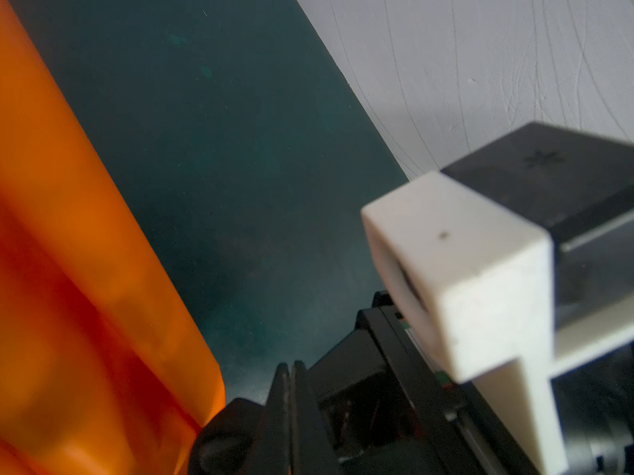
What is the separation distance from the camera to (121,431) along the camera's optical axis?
12.0 cm

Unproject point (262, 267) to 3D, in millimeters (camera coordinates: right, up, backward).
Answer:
(-57, -28, -267)

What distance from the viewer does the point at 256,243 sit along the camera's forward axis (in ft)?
0.886

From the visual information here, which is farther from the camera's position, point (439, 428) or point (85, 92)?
point (85, 92)

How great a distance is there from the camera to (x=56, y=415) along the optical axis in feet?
0.321

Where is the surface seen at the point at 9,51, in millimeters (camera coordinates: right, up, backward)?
(-139, 78, -104)

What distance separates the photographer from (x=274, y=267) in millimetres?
276

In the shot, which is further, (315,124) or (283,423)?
(315,124)

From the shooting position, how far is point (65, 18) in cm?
20.0

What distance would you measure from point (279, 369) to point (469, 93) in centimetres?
55.4

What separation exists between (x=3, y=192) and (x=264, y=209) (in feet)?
0.670

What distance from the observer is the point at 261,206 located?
0.944 feet

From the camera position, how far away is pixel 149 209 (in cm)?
20.7

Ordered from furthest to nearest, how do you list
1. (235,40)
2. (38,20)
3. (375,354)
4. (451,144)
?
(451,144) → (235,40) → (38,20) → (375,354)

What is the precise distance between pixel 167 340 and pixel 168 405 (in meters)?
0.037

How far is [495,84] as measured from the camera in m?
0.462

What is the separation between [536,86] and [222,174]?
0.493m
